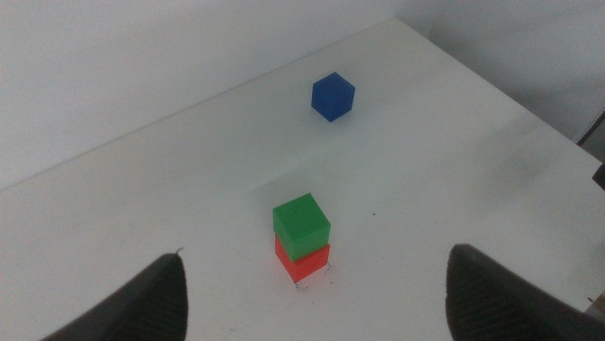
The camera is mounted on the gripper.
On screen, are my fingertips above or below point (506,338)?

above

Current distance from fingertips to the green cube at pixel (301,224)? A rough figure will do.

~14 in

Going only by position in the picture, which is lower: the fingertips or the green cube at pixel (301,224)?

the fingertips

